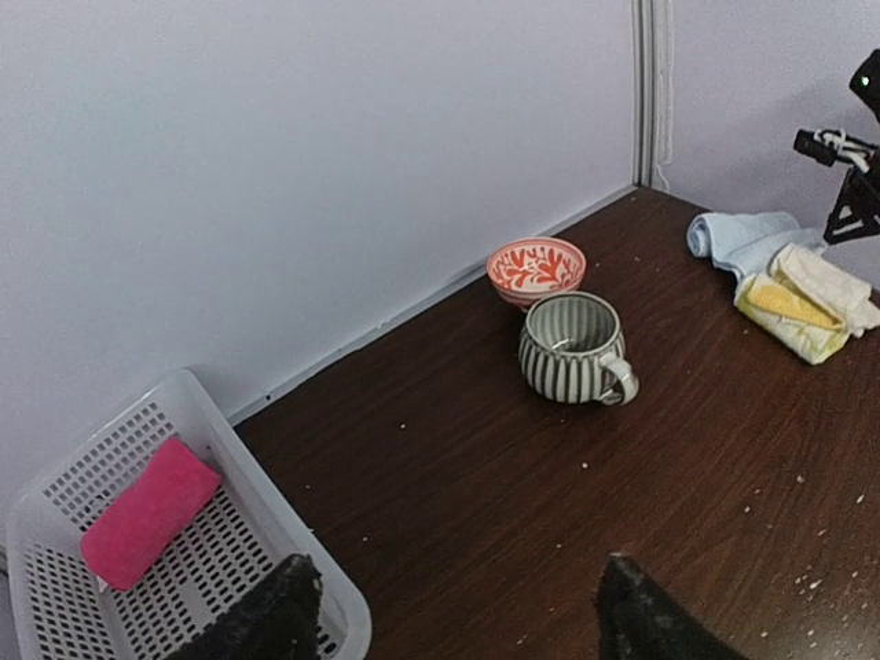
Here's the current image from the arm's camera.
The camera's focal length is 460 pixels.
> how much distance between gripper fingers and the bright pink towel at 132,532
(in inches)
15.3 in
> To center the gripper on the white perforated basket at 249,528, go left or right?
left
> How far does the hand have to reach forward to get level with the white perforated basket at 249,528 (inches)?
8.1 in
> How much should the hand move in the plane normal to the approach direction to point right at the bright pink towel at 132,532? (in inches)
11.4 in left; 8.0 in down
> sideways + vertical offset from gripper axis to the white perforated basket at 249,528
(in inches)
7.4 in left; 8.7 in down
